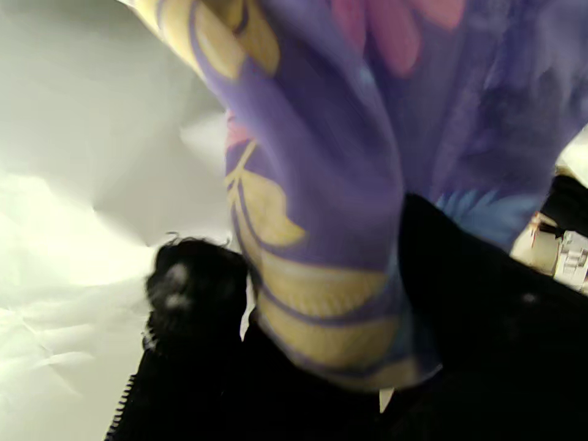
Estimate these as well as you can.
1. Give me the depth of pixel (5, 350).
0.530 meters
2. Where along the depth axis is pixel (52, 134), counting from the camera?
0.487 meters
3. which is deeper pixel (70, 132) or pixel (147, 122)
pixel (147, 122)
4. What distance is pixel (103, 192) from the camera at?
0.556 meters
5. how far pixel (70, 132) from pixel (16, 294)
0.254 meters
6. camera to pixel (73, 176) distance pls
0.516 meters
7. Could you estimate how far pixel (16, 294) is from the camera?
0.519 meters
